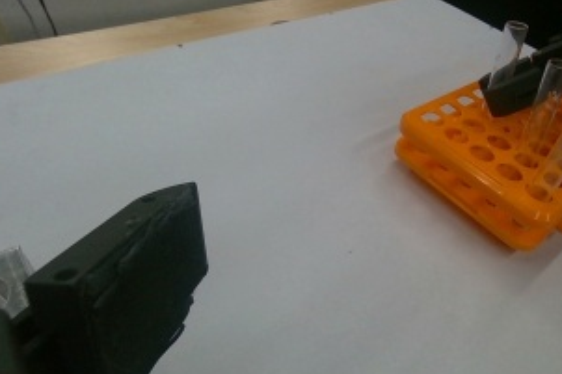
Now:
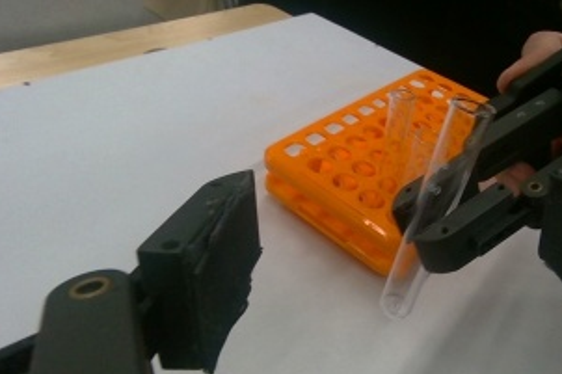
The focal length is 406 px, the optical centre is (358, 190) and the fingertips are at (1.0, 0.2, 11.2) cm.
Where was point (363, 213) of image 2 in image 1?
[502, 183]
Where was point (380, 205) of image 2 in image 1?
[519, 178]
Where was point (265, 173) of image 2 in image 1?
[397, 138]
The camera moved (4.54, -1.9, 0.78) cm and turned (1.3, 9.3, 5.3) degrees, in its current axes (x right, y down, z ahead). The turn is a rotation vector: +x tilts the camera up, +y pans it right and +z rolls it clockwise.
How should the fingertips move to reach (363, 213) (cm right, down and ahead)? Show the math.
Match in image 1: (502, 183)
Lens distortion: small
Without the rotation = (502, 183) rotated by (-1.3, -9.3, -5.3) degrees = (431, 183)
Parallax in x = 431 − 363 = 68 px
Pixels from centre = 431 − 358 = 73 px
Depth = (focal length × move right − pixels from centre × move ahead) / parallax = (406 × 4.54 − 73 × 0.78) / 68 = (1843.24 − 56.94) / 68 = 1786.3 / 68 = 26.3 cm
Right of the camera = (x − centre x) × depth / focal length = (363 − 358) × 26.3 / 406 = 0.3 cm
Down from the camera = (y − centre y) × depth / focal length = (213 − 190) × 26.3 / 406 = 1.5 cm
Offset = (right, down, depth) − fingertips = (0.3, 1.5, 26.3) − (1.0, 0.2, 11.2) = (-0.7, 1.3, 15.1) cm
If I closed now, would that point be between the fingertips? no
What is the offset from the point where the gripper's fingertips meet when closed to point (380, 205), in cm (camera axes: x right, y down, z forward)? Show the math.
Match in image 1: (519, 178)
Lens distortion: small
Without the rotation = (519, 178) rotated by (-1.3, -9.3, -5.3) degrees = (445, 176)
Parallax in x = 445 − 380 = 65 px
Pixels from centre = 445 − 358 = 87 px
Depth = (focal length × move right − pixels from centre × move ahead) / parallax = (406 × 4.54 − 87 × 0.78) / 65 = (1843.24 − 67.86) / 65 = 1775.38 / 65 = 27.3 cm
Right of the camera = (x − centre x) × depth / focal length = (380 − 358) × 27.3 / 406 = 1.5 cm
Down from the camera = (y − centre y) × depth / focal length = (205 − 190) × 27.3 / 406 = 1.0 cm
Offset = (right, down, depth) − fingertips = (1.5, 1.0, 27.3) − (1.0, 0.2, 11.2) = (0.5, 0.8, 16.1) cm
If I closed now, would that point be between the fingertips? no
